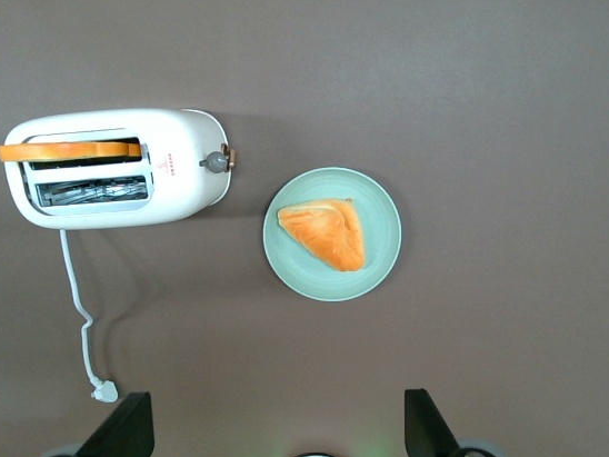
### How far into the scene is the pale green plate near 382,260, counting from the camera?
63.2 cm

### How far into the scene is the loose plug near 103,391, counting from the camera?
69.6 cm

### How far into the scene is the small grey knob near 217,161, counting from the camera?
48.4 cm

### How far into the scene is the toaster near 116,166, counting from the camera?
47.7 cm

